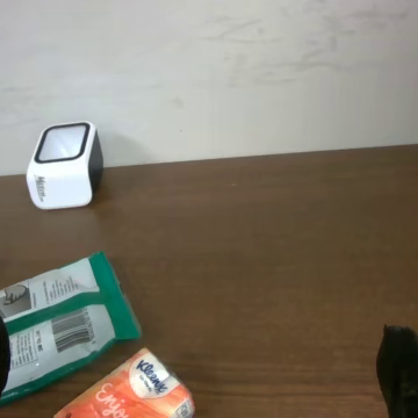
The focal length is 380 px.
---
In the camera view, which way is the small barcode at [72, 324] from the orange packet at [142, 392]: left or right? left
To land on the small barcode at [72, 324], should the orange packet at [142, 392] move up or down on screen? up
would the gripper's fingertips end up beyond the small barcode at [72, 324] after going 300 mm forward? yes
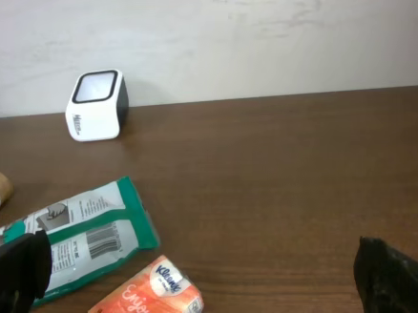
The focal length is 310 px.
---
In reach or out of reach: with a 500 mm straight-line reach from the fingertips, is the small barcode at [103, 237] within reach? yes
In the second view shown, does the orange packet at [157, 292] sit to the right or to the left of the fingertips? left
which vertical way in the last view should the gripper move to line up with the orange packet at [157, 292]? down
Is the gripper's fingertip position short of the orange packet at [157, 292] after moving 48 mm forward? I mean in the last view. yes
